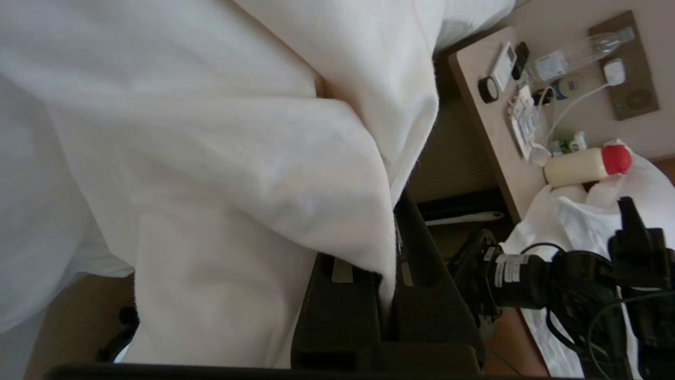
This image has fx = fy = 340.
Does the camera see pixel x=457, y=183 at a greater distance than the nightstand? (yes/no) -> yes
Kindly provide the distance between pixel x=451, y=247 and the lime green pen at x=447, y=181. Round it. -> not found
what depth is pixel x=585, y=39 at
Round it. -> 34 inches
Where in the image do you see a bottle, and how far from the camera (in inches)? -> x=585, y=164, 32 inches
